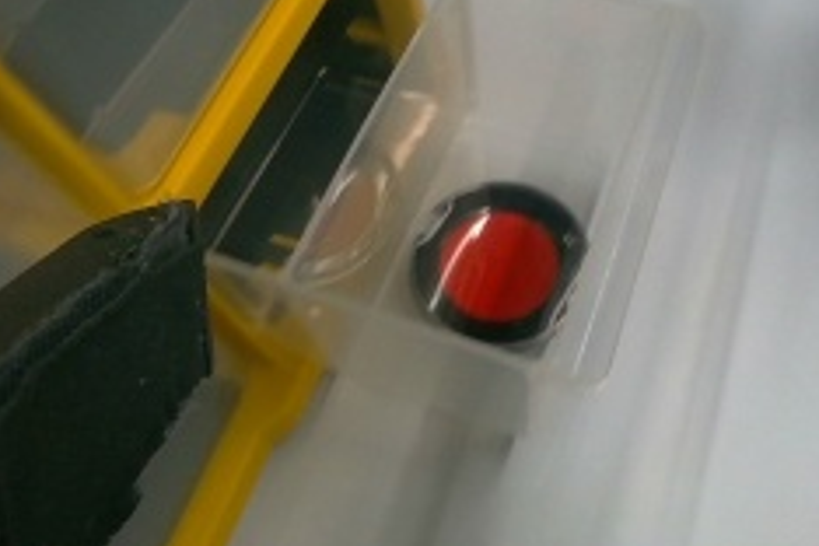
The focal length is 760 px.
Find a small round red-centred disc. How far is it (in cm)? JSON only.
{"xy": [498, 253], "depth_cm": 26.4}
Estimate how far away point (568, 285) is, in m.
0.256
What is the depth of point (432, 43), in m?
0.240
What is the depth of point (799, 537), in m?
0.240
